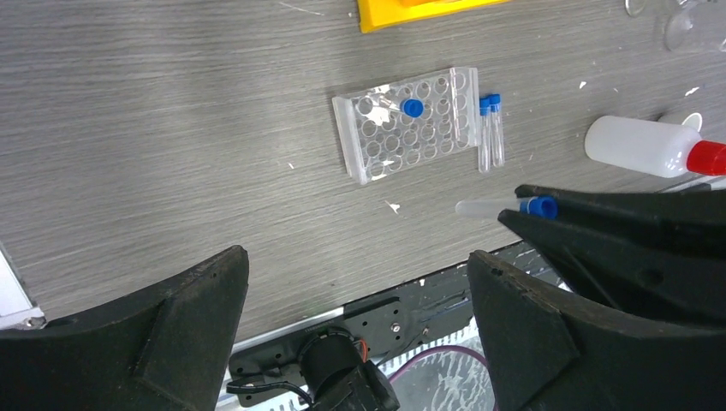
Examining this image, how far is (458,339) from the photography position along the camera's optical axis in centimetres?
51.0

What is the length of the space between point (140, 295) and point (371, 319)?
358 mm

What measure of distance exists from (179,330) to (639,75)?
59.8cm

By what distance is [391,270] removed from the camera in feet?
1.395

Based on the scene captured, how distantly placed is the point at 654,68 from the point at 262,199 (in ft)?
1.749

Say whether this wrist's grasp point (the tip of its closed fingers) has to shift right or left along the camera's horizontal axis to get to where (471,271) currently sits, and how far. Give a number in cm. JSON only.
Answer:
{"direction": "right", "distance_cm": 4.5}

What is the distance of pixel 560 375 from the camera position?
0.079 m

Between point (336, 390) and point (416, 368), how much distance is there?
21.7 cm

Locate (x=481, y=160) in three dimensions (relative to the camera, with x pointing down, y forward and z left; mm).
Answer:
(-54, 418, -134)

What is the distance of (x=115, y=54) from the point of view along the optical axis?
257 millimetres

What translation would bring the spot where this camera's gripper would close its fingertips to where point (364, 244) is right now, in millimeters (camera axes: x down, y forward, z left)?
(21, 248, -4)

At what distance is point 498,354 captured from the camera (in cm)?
11.5

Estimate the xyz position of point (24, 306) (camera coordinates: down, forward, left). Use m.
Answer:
(0.078, 0.293, 0.270)

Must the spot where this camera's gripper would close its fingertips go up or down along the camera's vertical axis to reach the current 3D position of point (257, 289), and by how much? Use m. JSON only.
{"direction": "down", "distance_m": 0.063}

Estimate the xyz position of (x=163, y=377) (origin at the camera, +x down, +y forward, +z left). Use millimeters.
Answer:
(40, 86, 47)

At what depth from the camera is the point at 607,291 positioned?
0.633 feet

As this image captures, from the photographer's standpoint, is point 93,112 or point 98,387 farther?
point 93,112

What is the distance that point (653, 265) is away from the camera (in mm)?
160

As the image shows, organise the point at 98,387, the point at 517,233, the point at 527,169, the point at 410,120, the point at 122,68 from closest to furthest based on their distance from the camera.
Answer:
the point at 98,387, the point at 517,233, the point at 122,68, the point at 410,120, the point at 527,169

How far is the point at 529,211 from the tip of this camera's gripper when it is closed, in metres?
0.115

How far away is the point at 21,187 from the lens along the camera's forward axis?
0.860ft

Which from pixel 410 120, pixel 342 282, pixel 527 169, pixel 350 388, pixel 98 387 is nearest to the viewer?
pixel 98 387

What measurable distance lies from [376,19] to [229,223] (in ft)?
0.710

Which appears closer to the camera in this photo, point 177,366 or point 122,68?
point 177,366

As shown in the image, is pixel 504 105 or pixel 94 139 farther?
pixel 504 105

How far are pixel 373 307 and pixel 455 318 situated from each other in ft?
0.433

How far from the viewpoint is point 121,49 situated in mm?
258
